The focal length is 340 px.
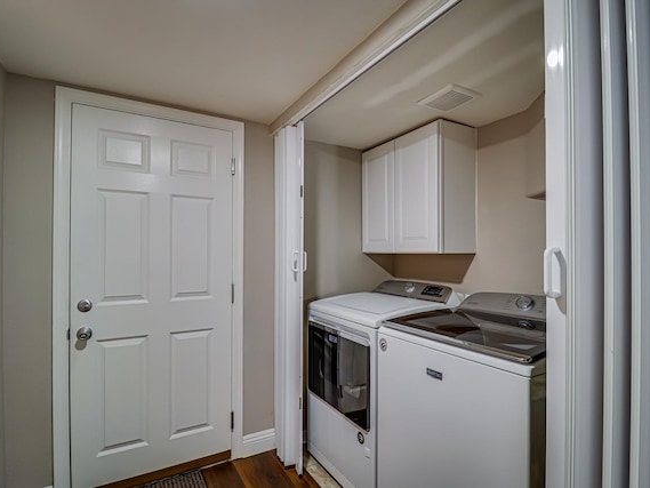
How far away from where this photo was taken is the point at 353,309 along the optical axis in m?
1.96

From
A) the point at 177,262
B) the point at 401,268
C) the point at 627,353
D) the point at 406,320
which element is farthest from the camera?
the point at 401,268

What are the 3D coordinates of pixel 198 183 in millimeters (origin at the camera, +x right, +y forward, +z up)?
(-769, 2082, 369)

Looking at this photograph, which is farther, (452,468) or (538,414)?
(452,468)

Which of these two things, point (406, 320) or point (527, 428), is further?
point (406, 320)

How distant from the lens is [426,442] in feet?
4.51

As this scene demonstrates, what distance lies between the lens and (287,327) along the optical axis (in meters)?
2.11

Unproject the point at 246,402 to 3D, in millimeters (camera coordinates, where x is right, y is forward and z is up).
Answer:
(-509, 2210, -1032)

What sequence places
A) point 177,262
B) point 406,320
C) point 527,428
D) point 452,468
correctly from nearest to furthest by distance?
1. point 527,428
2. point 452,468
3. point 406,320
4. point 177,262

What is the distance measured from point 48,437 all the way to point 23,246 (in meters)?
0.96

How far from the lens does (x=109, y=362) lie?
1.88 meters

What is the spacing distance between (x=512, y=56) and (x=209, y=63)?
4.32 feet

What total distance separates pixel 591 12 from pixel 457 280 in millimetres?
1774

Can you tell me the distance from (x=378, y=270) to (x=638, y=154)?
87.0 inches

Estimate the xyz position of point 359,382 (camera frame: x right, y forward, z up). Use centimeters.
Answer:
(18, 177, -73)

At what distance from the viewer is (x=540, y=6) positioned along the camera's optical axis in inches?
43.5

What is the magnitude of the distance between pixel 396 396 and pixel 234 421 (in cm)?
119

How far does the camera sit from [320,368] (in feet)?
7.03

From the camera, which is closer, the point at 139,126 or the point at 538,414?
the point at 538,414

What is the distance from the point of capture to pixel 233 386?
7.14 ft

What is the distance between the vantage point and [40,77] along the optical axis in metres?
1.71

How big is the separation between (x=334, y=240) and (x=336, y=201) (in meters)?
0.30

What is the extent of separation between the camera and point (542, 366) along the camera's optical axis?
106cm
